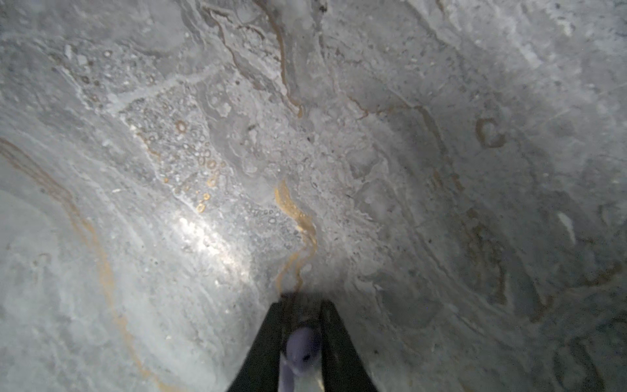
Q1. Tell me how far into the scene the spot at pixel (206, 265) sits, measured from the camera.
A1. 9.9 centimetres.

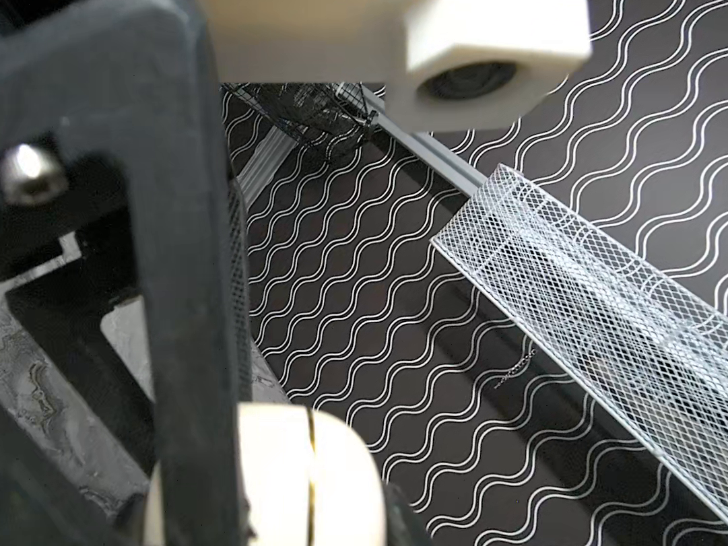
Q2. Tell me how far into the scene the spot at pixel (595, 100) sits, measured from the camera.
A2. 63.3 centimetres.

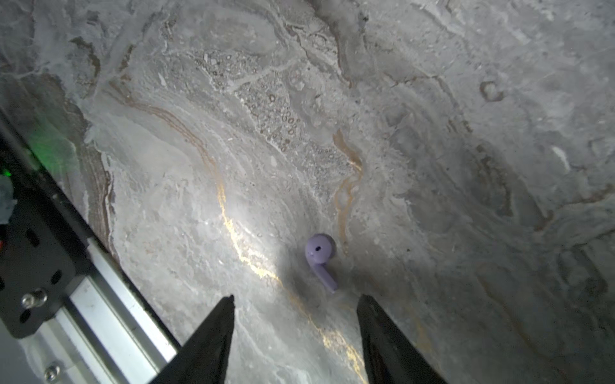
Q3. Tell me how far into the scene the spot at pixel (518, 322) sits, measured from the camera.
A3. 11.8 centimetres.

